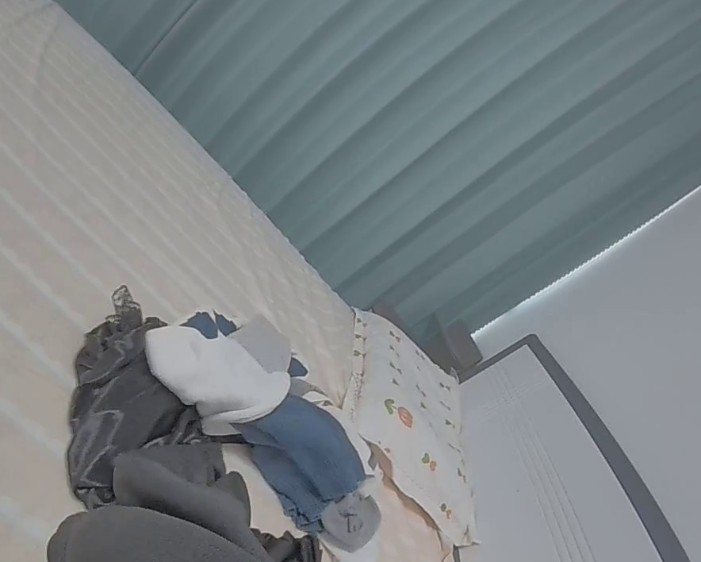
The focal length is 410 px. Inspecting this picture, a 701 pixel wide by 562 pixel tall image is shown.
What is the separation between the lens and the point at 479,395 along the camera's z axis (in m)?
1.268

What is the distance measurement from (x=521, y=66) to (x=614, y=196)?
60.0 centimetres

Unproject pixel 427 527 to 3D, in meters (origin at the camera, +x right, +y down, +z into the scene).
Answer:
(0.185, 0.520, 0.785)

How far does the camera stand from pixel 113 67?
1125 millimetres

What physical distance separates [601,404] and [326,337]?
2.340ft

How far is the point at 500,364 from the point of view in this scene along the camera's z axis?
1.346 meters

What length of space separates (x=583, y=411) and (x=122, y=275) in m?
1.032

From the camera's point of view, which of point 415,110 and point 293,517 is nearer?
point 293,517

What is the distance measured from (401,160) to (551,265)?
0.721m

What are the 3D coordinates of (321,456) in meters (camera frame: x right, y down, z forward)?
(-0.032, 0.210, 0.469)

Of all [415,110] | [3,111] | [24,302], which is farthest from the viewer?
[415,110]

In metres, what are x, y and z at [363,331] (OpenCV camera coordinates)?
(0.040, 0.147, 1.234)

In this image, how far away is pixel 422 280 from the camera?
1.723 m

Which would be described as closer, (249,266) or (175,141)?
(249,266)

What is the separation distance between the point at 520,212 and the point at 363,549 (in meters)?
1.422

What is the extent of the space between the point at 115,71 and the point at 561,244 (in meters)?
1.666

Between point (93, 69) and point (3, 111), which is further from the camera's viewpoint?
point (93, 69)

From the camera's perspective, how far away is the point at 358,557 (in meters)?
0.488

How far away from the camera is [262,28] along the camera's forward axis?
1452mm

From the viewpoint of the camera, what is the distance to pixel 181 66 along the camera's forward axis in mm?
1490

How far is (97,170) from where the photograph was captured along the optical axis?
65.9cm

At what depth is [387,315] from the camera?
1.715 metres

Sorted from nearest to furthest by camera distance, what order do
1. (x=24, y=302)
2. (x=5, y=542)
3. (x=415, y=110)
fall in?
(x=5, y=542)
(x=24, y=302)
(x=415, y=110)
